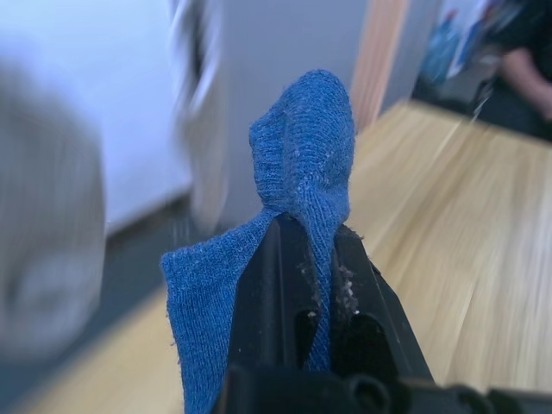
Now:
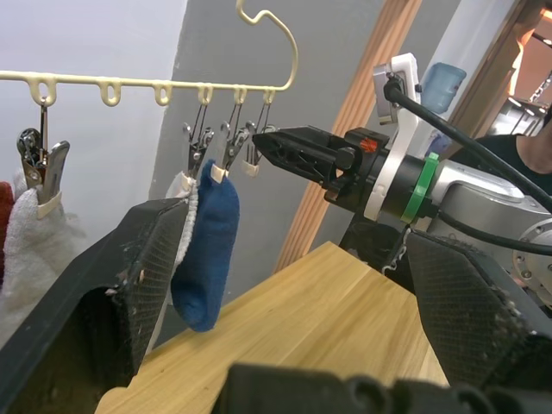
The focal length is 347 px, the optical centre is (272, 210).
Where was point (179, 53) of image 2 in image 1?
out of view
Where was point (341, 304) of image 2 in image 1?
[437, 164]
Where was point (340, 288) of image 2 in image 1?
[430, 147]
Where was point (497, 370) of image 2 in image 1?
on the gripper
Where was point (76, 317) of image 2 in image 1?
on the gripper
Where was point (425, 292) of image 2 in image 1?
on the gripper
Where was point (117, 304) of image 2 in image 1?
on the gripper
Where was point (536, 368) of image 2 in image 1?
on the gripper
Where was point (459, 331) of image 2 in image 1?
on the gripper
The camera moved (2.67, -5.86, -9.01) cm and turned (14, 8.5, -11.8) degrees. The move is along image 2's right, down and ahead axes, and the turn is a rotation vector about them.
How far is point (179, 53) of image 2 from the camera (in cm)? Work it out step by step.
In image 1: out of view, so can't triangulate
Estimated depth: about 89.2 cm
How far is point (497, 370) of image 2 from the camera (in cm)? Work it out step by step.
In image 1: it moves with the camera, so can't triangulate
Estimated depth: about 6.5 cm
